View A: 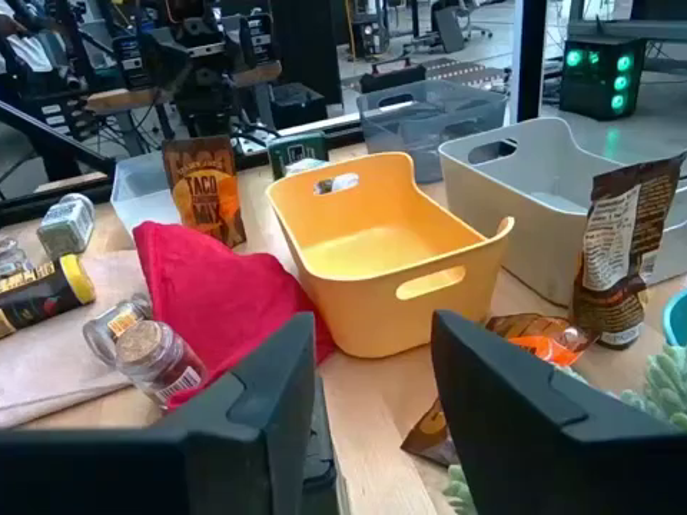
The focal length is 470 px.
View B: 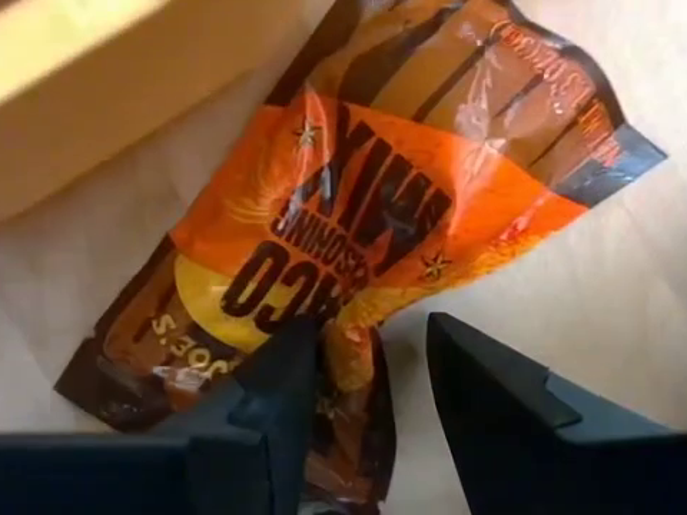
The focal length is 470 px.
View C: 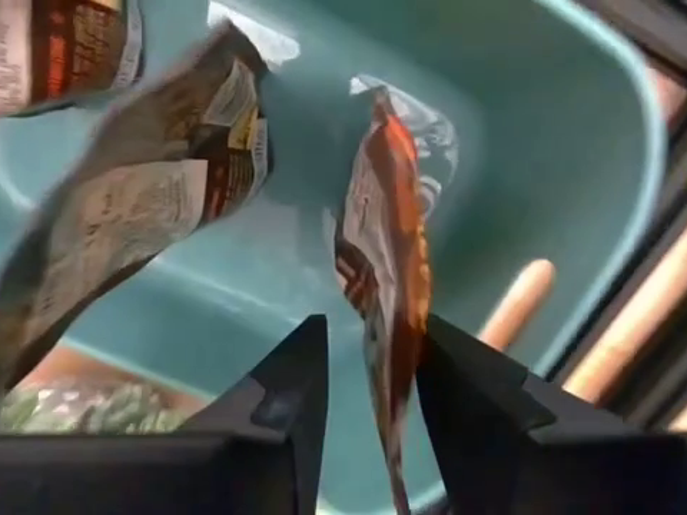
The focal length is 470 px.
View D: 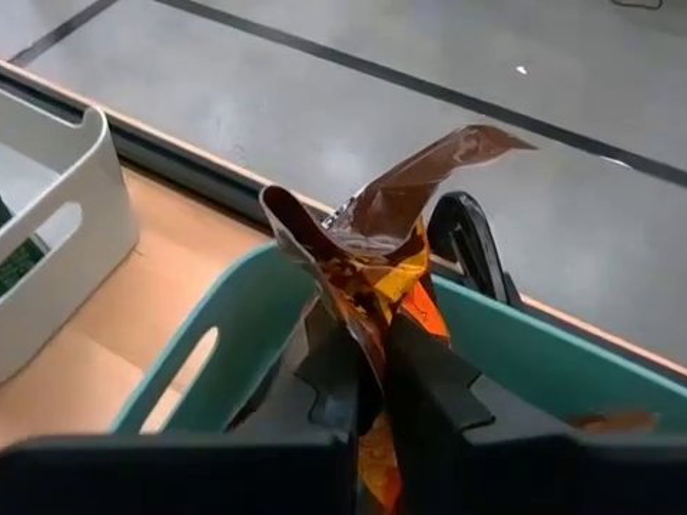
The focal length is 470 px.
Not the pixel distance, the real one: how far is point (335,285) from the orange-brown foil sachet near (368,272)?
roughly 0.7 centimetres
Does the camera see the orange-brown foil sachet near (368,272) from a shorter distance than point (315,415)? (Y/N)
N
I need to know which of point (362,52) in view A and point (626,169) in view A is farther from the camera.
point (362,52) in view A
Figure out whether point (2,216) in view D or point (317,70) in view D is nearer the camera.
point (2,216) in view D
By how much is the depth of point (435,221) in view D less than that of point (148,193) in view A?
39.3 centimetres
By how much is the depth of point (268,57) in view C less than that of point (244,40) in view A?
35.9 centimetres
